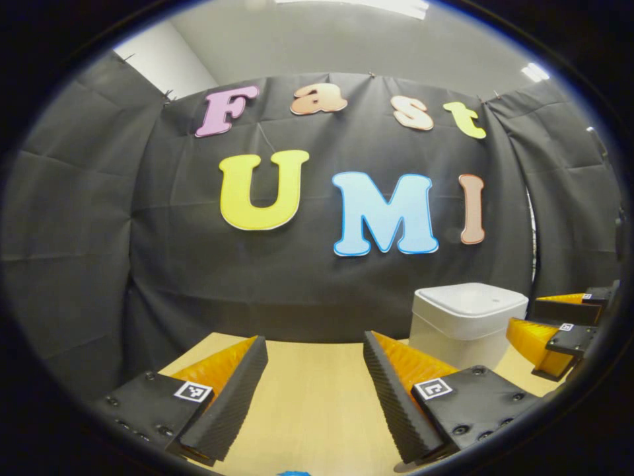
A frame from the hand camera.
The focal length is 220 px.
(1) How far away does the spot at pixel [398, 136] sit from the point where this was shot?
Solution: Approximately 30.8 inches.
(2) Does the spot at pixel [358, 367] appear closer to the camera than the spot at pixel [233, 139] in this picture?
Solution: Yes.
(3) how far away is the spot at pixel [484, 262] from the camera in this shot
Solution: Approximately 28.9 inches.
